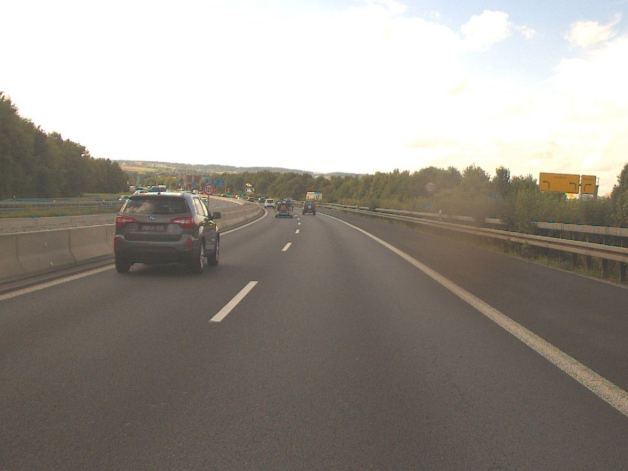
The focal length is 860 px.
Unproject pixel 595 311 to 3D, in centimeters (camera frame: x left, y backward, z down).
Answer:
(-426, -1291, 109)

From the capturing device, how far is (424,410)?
6.61 metres

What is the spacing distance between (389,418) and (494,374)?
196 centimetres

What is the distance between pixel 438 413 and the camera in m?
6.52

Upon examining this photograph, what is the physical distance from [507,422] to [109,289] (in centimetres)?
1079

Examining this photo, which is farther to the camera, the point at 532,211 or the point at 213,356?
the point at 532,211

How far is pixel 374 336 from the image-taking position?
1020 cm

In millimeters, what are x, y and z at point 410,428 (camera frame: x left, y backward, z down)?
(-678, -6074, 1288)

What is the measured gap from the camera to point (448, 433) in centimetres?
590

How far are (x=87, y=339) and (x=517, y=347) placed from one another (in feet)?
15.9

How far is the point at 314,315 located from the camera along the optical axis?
12.3 meters

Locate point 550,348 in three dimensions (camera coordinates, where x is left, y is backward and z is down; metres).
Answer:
(-2.60, -9.40, 1.18)

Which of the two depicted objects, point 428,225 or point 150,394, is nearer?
point 150,394

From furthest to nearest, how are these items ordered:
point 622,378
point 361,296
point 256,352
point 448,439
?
point 361,296
point 256,352
point 622,378
point 448,439

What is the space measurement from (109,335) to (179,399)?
3.63 m

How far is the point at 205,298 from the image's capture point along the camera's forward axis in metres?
14.2

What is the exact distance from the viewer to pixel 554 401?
6.93 meters

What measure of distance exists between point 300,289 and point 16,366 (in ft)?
27.1

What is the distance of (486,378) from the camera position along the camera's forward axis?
7837mm

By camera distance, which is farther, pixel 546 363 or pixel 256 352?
pixel 256 352

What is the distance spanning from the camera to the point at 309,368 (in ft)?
27.3

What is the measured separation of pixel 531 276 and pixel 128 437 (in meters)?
14.7

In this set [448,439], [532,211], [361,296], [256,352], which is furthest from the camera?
[532,211]
